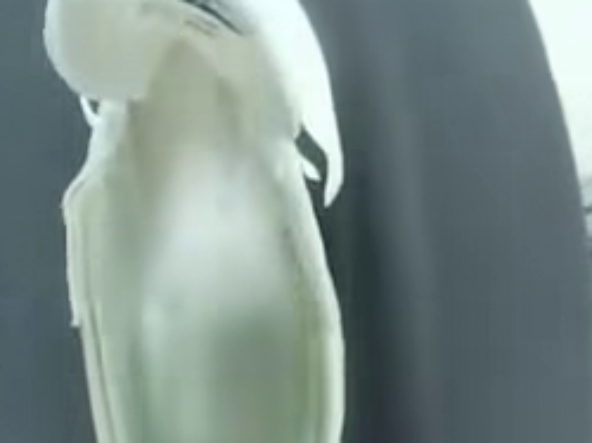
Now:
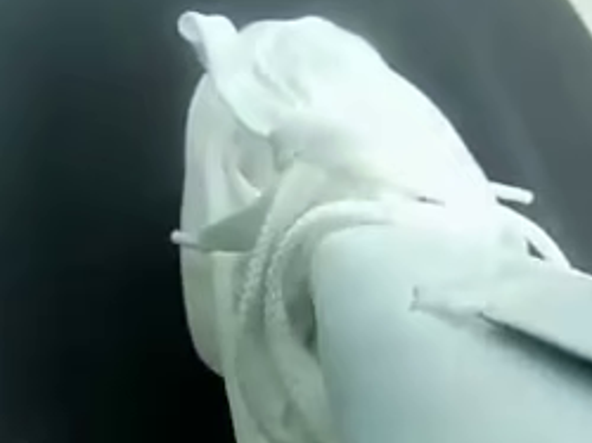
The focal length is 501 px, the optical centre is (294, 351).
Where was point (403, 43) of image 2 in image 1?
out of view
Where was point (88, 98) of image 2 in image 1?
out of view
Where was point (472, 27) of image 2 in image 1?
out of view
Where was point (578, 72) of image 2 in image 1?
out of view
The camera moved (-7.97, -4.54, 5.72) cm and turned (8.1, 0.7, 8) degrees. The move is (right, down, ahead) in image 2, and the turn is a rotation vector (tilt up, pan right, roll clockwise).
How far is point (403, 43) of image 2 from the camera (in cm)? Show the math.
Same point in image 1: out of view, so can't triangulate
Depth by eye ≈ 21.2 cm
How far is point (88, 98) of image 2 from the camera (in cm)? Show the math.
Same point in image 1: out of view, so can't triangulate
Depth by eye ≈ 18.3 cm
